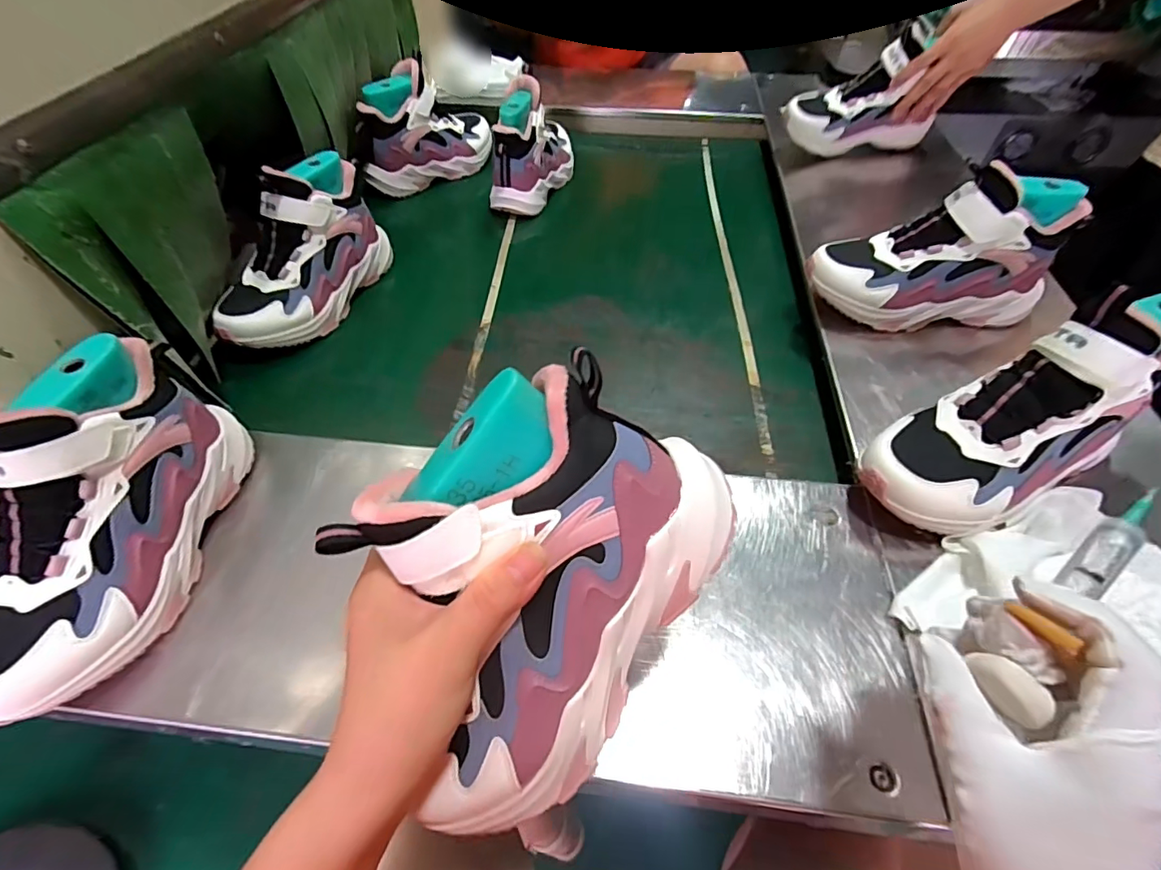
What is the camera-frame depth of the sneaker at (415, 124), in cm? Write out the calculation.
Edges: (407, 58), (407, 197)
True span parallel to the image plane ≈ 21.2 cm
Span in the image = 197 − 58 = 139 px
Focal length ≈ 520 px
Depth = focal length × true span / span in the image = 520 × 21.2 / 139 = 79.3 cm
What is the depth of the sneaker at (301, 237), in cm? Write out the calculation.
Edges: (304, 158), (304, 344)
True span parallel to the image plane ≈ 20.7 cm
Span in the image = 344 − 158 = 186 px
Depth = focal length × true span / span in the image = 520 × 20.7 / 186 = 57.9 cm
